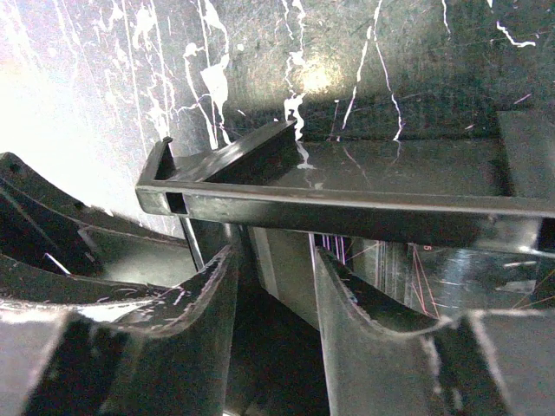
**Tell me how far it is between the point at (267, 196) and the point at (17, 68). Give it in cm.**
24.7

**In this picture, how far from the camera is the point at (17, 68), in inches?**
9.0

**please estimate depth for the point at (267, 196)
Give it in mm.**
84

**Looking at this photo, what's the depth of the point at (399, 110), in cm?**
13.5

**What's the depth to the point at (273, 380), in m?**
0.156

